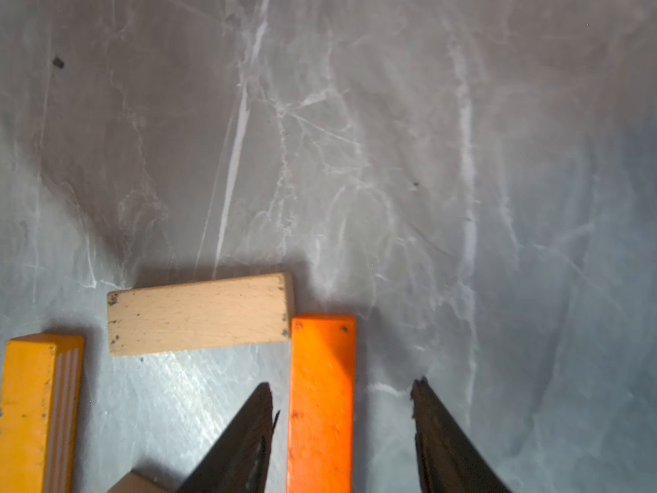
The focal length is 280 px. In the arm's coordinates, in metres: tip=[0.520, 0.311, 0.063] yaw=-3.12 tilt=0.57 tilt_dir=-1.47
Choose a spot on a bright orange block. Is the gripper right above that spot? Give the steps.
Bright orange block: pixel (41, 372)
Where the gripper would land: (349, 367)
Gap right in the picture ≈ -0.151 m
Gap up in the picture ≈ -0.006 m
Picture right, in the arm's axes = (cos(yaw), sin(yaw)) = (cos(-3.12), sin(-3.12)) = (-1.000, -0.022)
Picture up, in the arm's axes = (-sin(yaw), cos(yaw)) = (0.022, -1.000)
Move = gap right × picture right + gap up × picture up = -0.151 × (-1.000, -0.022) + (-0.006) × (0.022, -1.000) = (0.151, 0.009) m
Target = tip + move = (0.520, 0.311) + (0.151, 0.009) = (0.671, 0.320) m
Length of the move = √(0.151² + 0.009²) = 0.151 m
Lined up (within 0.02 m)? 0.151 ≥ 0.02, so no
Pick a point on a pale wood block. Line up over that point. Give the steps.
Pale wood block: pixel (230, 312)
Where the gripper would land: (349, 367)
Gap right in the picture ≈ -0.057 m
Gap up in the picture ≈ 0.022 m
Picture right, in the arm's axes = (cos(yaw), sin(yaw)) = (cos(-3.12), sin(-3.12)) = (-1.000, -0.022)
Picture up, in the arm's axes = (-sin(yaw), cos(yaw)) = (0.022, -1.000)
Move = gap right × picture right + gap up × picture up = -0.057 × (-1.000, -0.022) + 0.022 × (0.022, -1.000) = (0.057, -0.021) m
Target = tip + move = (0.520, 0.311) + (0.057, -0.021) = (0.577, 0.290) m
Length of the move = √(0.057² + (-0.021)²) = 0.061 m
Lined up before the move (within 0.02 m)? 0.061 ≥ 0.02, so no
